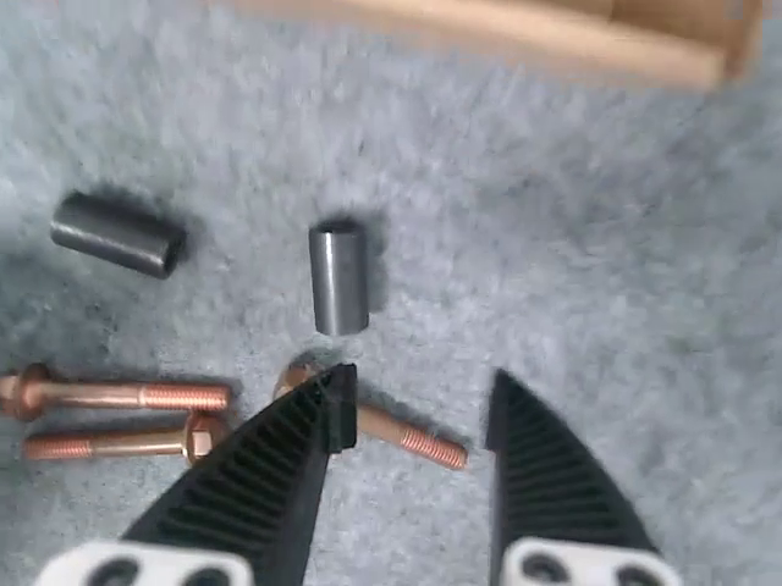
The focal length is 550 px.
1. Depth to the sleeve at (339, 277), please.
Seen from the camera, the sleeve at (339, 277) lies at a depth of 17.0 cm.
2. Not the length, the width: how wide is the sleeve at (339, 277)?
The estimated width of the sleeve at (339, 277) is 1.7 cm.
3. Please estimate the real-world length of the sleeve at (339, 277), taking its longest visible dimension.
The longest visible dimension of the sleeve at (339, 277) is 3.9 cm.
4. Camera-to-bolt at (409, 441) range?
Along the camera's viewing axis, the bolt at (409, 441) is 19.9 cm out.
